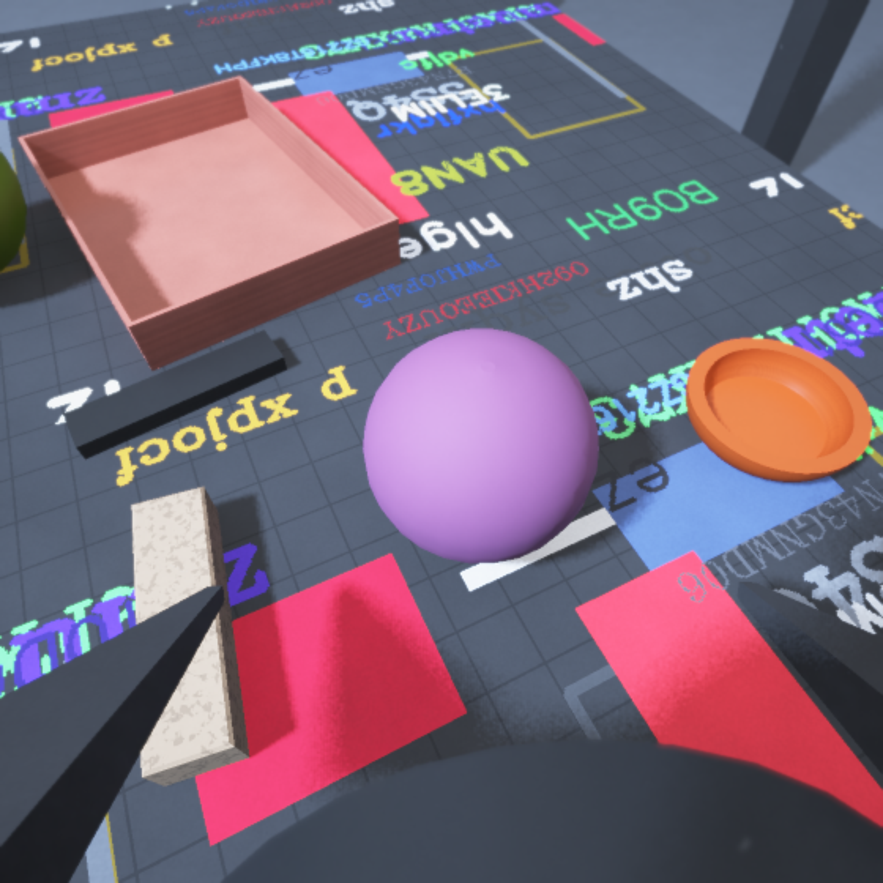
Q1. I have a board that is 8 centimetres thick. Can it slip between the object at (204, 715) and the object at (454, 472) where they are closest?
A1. no

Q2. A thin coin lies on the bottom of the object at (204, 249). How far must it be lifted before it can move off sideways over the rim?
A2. roughly 2 centimetres

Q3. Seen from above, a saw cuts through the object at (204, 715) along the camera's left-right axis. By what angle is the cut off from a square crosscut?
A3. roughly 19 deg

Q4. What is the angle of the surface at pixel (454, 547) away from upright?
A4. roughly 3 deg

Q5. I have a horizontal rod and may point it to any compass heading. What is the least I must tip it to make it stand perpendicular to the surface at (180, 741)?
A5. roughly 90 deg

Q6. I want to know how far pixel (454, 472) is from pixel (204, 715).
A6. roughly 7 centimetres

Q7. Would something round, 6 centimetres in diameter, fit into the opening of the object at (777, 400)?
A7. no

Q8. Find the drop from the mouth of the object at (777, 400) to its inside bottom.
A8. roughly 1 centimetre

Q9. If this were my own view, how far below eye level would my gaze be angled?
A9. roughly 54 deg

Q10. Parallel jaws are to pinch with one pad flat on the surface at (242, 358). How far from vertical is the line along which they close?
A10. roughly 0 deg

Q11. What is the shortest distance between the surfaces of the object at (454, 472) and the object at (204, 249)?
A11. roughly 7 centimetres

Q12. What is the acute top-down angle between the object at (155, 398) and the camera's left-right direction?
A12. roughly 34 deg

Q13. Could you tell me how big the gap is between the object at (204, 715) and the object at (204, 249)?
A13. roughly 6 centimetres

